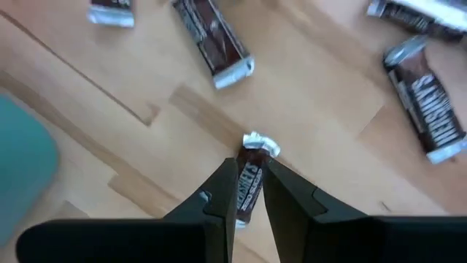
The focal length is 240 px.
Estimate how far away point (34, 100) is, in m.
0.18
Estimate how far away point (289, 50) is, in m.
0.17
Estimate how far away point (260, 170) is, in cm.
16.8
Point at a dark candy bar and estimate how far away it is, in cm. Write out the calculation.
Pixel: (422, 92)
Edges: (401, 44), (449, 157)
Span in the image = sqrt((449 - 401)^2 + (157 - 44)^2) = 123 px
Physical span: about 8.7 cm
Distance from the camera = focal length * physical span / span in the image = 240 * 8.7 / 123 = 17.0 cm
